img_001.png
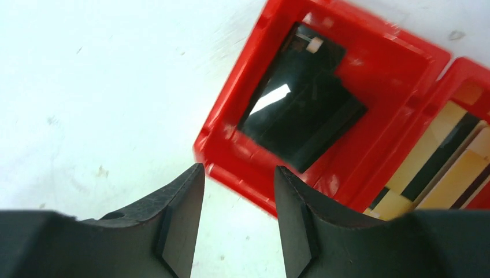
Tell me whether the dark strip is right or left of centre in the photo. right
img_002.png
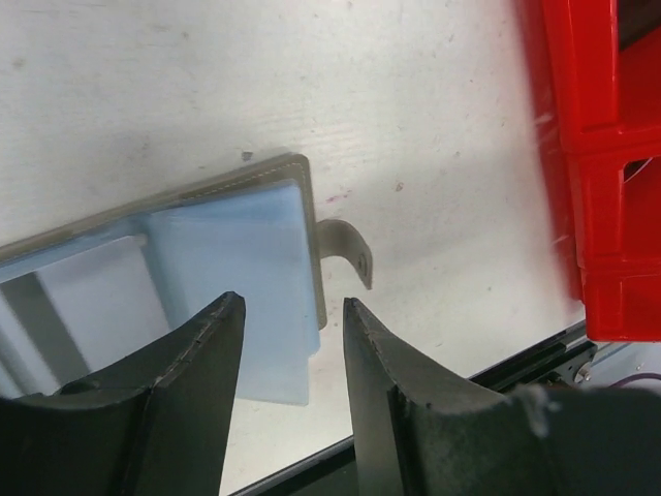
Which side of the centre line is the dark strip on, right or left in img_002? left
